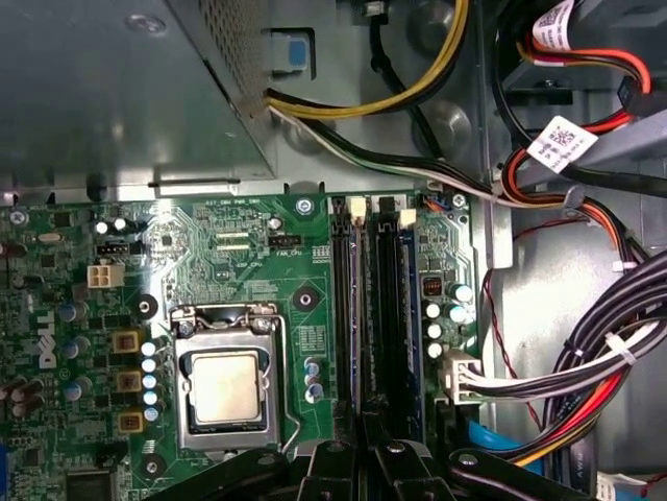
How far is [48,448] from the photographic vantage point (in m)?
0.191

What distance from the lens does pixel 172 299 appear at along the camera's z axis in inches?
7.59

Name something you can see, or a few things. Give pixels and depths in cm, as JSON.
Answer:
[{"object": "socket", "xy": [227, 386], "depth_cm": 18.8}, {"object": "slot rows", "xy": [385, 303], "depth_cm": 19.0}]

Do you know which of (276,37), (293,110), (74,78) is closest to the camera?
(74,78)

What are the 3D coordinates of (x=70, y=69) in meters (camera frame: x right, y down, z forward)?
(-0.051, -0.036, 0.079)

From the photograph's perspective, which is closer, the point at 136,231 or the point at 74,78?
the point at 74,78

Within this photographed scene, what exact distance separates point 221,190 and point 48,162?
0.070 meters

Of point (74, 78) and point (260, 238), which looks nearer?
point (74, 78)

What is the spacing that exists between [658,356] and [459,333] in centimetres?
11.9

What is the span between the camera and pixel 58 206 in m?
0.192

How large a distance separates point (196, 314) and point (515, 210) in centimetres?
16.5

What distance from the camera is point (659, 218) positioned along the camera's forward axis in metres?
0.154

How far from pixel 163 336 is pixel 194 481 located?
0.119 metres

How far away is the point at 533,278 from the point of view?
21.3 cm

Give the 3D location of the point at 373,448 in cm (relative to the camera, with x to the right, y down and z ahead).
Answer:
(1.1, 5.0, 10.8)

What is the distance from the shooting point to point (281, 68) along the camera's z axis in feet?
0.672

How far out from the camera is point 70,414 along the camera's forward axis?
0.192 meters

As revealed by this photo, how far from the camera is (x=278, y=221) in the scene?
0.609 ft
